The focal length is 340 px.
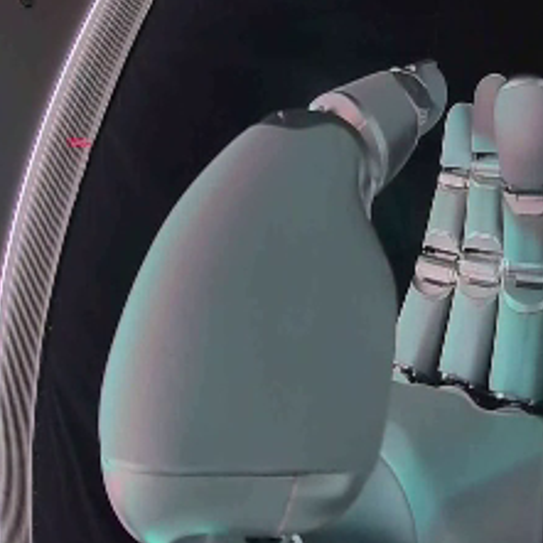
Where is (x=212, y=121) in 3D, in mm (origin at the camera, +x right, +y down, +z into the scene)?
(-175, -324, 898)

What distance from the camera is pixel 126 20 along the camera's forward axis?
127.4 cm

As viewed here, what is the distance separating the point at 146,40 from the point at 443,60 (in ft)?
3.977

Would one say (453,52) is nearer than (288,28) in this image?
Yes

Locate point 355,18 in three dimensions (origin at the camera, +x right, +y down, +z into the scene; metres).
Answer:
(0.180, -0.483, 0.680)

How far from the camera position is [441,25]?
0.553 m

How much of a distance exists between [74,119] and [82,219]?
0.318 metres

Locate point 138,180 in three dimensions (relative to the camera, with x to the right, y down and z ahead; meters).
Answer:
(-0.442, -0.217, 1.061)

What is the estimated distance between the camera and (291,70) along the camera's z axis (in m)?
0.766

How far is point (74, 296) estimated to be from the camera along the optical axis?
1.201 metres

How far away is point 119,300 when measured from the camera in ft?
3.364

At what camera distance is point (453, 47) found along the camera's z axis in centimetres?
53.4

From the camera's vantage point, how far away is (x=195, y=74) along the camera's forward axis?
99.1cm

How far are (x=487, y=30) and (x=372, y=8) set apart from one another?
28.5 centimetres

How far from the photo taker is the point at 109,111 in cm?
129.4

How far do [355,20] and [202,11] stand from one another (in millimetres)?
644

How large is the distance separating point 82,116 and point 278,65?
3.000 ft

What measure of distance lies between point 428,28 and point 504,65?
0.184 metres

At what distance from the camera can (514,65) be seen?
1.504ft
